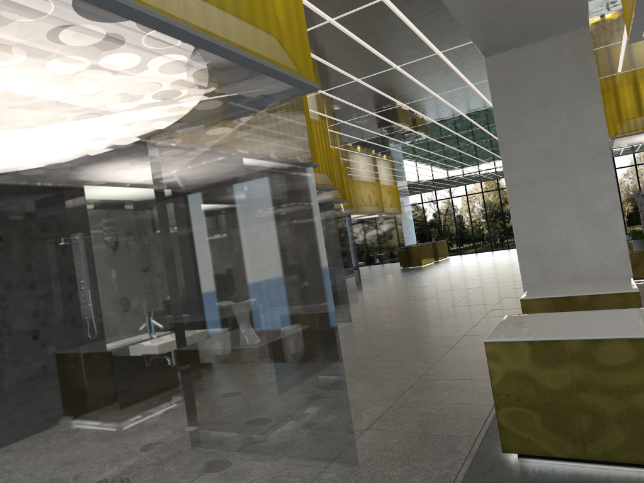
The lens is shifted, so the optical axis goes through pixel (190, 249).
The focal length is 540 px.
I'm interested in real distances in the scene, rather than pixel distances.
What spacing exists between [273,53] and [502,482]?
14.0ft

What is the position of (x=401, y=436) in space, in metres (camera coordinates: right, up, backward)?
(2.35, -2.11, -6.04)

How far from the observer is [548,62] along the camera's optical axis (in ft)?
31.4

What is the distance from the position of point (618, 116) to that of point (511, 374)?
47.8ft

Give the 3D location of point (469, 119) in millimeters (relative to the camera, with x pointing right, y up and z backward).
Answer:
(9657, 4505, -18619)

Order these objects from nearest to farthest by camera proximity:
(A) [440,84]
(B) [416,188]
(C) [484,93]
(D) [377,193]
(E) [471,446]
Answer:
1. (E) [471,446]
2. (A) [440,84]
3. (C) [484,93]
4. (D) [377,193]
5. (B) [416,188]

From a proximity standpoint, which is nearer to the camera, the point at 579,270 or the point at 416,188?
the point at 579,270

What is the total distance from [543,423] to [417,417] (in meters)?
1.92

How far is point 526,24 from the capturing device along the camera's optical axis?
28.7 ft

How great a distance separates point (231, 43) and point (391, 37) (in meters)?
6.91

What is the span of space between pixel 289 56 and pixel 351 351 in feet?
25.1

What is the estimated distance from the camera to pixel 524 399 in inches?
192

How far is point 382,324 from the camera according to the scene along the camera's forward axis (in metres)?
14.3

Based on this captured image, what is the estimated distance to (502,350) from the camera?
4.96 metres

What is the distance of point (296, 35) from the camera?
5.36 metres

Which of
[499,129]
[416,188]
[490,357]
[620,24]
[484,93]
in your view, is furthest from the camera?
[416,188]

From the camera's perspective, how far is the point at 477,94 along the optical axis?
49.6 feet

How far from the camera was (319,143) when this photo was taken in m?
15.0

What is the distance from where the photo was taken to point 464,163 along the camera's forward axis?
3054 cm

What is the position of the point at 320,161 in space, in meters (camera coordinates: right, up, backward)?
(3.59, 2.45, -14.91)

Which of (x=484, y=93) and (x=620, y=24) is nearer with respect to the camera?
(x=620, y=24)

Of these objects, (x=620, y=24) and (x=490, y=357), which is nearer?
(x=490, y=357)

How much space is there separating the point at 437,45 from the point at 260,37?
7671 mm
